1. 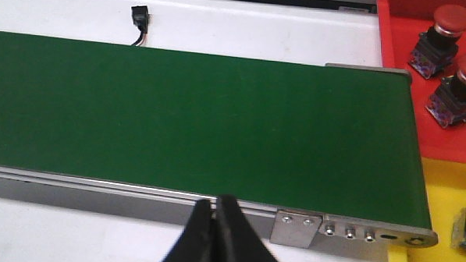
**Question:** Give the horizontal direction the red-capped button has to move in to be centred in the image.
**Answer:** left

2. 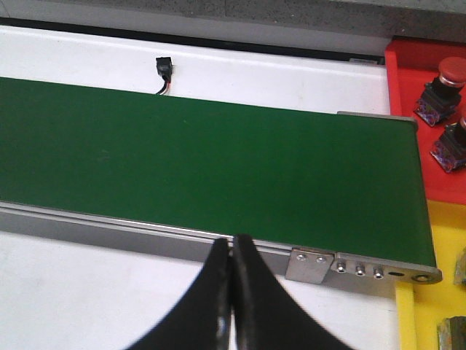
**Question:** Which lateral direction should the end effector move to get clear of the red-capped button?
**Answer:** left

